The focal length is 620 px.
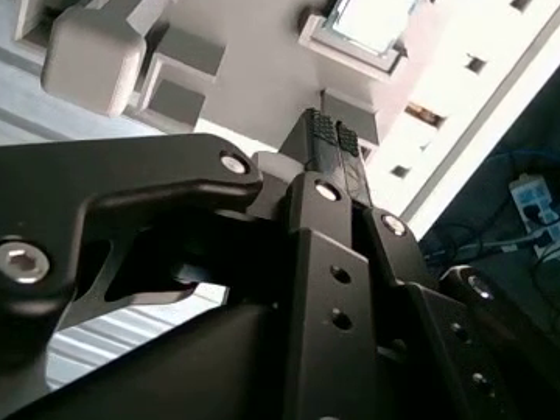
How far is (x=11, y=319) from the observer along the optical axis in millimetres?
68

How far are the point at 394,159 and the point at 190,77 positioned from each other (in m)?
0.135

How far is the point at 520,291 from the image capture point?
4.875 feet

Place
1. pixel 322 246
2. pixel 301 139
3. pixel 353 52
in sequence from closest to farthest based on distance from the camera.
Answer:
pixel 322 246, pixel 301 139, pixel 353 52

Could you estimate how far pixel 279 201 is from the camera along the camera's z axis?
124 mm

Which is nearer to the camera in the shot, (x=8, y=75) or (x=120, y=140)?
(x=120, y=140)

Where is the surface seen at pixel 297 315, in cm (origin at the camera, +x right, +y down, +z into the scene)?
(0.2, 1.4, 8.4)

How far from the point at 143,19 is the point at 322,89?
0.132 m

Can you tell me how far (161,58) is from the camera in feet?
1.010

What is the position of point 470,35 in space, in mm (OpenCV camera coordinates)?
(105, -97, 339)

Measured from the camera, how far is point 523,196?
4.302 ft

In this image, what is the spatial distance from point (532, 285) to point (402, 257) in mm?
1481

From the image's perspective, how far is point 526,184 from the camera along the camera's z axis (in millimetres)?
1294

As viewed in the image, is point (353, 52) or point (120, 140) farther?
point (353, 52)

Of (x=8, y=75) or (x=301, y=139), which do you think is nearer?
(x=301, y=139)

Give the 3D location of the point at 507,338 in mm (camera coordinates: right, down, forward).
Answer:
(43, 24, 115)

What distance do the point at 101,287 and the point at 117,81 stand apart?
0.123 m

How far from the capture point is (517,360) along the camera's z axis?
0.369 ft

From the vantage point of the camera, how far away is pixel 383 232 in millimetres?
128

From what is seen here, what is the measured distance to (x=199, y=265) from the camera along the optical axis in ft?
0.371

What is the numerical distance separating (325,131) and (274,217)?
0.054 m

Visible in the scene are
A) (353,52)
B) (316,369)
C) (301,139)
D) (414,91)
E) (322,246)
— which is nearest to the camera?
(316,369)

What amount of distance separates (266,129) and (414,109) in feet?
0.296
